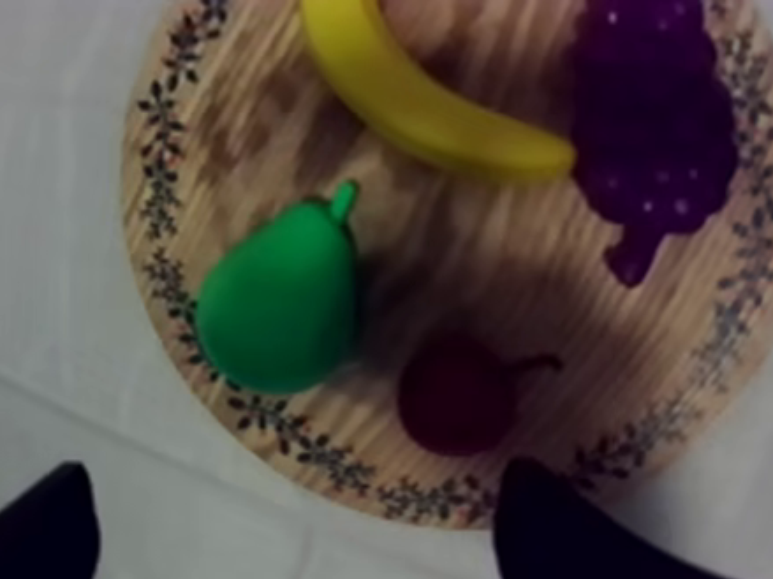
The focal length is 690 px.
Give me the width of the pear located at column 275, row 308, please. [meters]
0.063 m.
